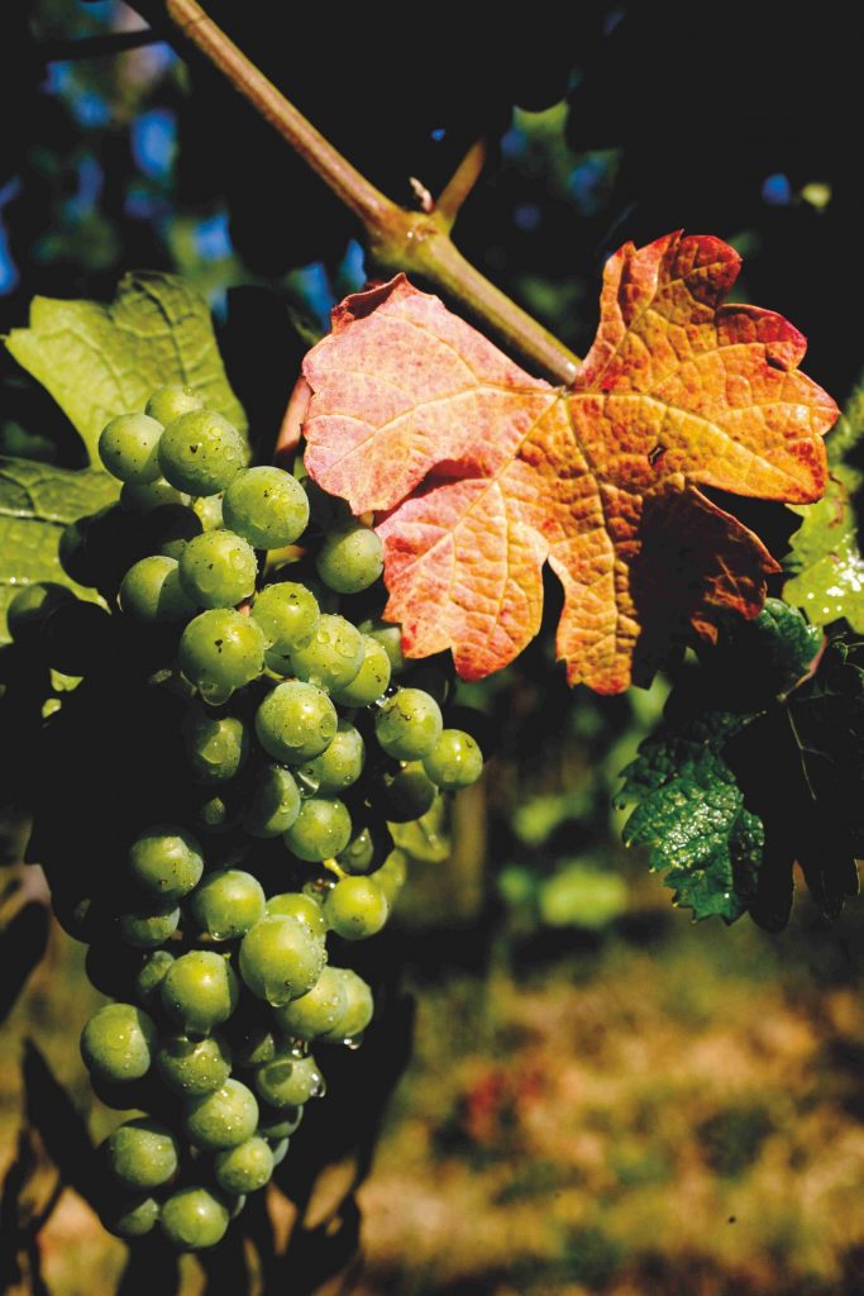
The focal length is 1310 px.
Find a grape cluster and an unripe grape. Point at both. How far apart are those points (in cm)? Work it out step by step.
Grape cluster: at (242, 803), depth: about 20.0 cm
Unripe grape: at (200, 990), depth: about 19.4 cm
Offset in the image plane: about 2.8 cm
Depth offset = 20.0 - 19.4 = 0.6 cm
Total distance = sqrt(offset in the image plane^2 + depth offset^2) = sqrt(2.8^2 + 0.6^2) = 2.9 cm
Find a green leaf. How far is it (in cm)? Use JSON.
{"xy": [695, 818], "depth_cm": 21.6}
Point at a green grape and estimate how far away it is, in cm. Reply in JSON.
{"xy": [220, 653], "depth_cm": 18.2}
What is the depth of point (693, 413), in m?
0.203
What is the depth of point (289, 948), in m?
0.193
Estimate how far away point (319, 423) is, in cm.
19.9
